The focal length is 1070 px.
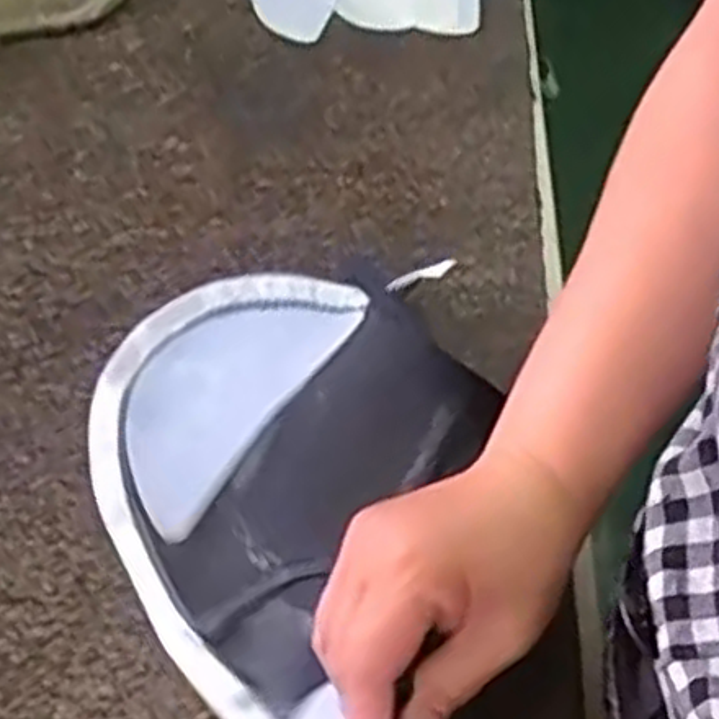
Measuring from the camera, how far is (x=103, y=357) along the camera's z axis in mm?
590

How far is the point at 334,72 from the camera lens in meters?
0.697

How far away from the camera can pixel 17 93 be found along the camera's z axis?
714mm

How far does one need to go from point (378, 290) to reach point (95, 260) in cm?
17.4

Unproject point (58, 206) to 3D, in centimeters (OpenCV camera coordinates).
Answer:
(-17.5, -8.8, 65.8)

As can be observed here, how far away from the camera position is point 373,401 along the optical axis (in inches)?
20.79

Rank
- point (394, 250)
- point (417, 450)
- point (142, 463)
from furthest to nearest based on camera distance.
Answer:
point (394, 250)
point (142, 463)
point (417, 450)

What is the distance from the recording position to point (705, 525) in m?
0.301

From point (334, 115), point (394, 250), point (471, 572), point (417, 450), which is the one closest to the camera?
point (471, 572)

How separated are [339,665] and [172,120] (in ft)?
1.401

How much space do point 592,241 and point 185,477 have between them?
239mm

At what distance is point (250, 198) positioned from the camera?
0.646 m

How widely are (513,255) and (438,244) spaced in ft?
0.143

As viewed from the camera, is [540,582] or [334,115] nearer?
[540,582]

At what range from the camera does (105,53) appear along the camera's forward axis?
0.724 m

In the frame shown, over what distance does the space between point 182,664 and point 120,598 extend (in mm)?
48

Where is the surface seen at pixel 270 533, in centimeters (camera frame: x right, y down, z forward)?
(-4.2, 8.2, 50.4)

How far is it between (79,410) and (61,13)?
11.50 inches

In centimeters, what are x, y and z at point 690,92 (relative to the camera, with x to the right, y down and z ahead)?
(13.0, -10.4, 41.7)

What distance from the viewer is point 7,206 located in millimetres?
660

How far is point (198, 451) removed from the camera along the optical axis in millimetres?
550

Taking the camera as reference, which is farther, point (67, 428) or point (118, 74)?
point (118, 74)

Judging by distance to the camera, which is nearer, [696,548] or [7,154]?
[696,548]
